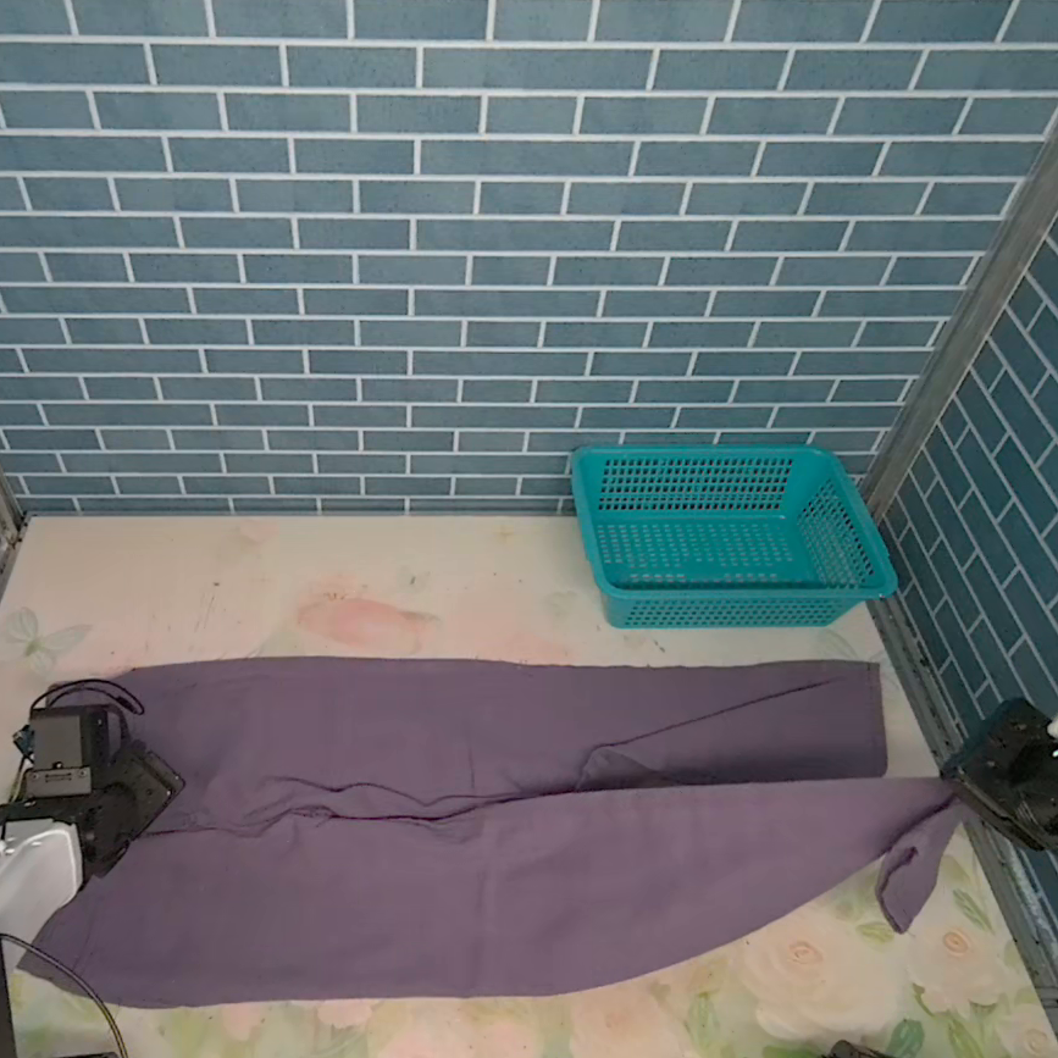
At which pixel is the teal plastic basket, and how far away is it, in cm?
(766, 537), 121.8 cm
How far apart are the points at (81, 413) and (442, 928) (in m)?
0.758
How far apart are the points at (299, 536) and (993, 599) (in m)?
0.834
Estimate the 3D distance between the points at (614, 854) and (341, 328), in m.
0.657
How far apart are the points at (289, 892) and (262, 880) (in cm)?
3.0
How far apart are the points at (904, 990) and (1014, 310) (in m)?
0.725
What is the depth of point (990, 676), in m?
1.020
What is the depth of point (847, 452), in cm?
118.0
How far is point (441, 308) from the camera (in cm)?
102.4
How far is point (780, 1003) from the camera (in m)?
0.843
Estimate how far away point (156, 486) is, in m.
1.233
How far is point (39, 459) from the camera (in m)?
1.198
